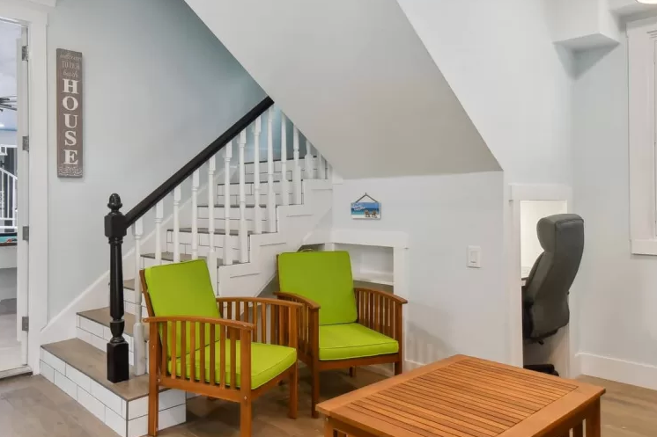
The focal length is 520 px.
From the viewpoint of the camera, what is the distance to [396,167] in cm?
382

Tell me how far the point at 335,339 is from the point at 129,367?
128cm

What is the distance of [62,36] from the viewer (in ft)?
11.9

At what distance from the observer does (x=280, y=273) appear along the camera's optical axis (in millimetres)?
3565

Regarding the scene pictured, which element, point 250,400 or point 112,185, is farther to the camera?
point 112,185

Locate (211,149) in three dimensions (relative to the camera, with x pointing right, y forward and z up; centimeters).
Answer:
(-86, 368, 50)

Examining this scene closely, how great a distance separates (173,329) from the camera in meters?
2.66

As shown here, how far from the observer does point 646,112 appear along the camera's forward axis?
388cm

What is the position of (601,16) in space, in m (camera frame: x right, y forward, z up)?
(1.81, 3.76, 1.37)

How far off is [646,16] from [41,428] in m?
4.68

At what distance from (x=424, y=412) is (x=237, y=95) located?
152 inches

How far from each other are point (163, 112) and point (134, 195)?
772 millimetres

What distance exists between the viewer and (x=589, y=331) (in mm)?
4133

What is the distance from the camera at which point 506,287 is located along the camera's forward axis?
339 cm

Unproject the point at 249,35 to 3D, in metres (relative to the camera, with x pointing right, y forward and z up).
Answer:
(-0.51, 3.24, 1.15)

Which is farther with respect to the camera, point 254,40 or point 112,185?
point 112,185

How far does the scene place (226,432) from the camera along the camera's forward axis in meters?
2.79

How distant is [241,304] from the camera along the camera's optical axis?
11.8 feet

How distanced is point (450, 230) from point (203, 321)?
6.14ft

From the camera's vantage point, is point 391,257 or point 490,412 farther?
point 391,257

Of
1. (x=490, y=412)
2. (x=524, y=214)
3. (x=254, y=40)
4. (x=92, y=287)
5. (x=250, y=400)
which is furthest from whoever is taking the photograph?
(x=524, y=214)

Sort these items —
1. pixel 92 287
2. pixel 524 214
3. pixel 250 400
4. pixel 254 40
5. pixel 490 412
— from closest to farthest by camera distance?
pixel 490 412
pixel 250 400
pixel 254 40
pixel 92 287
pixel 524 214

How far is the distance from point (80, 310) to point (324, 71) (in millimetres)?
2523
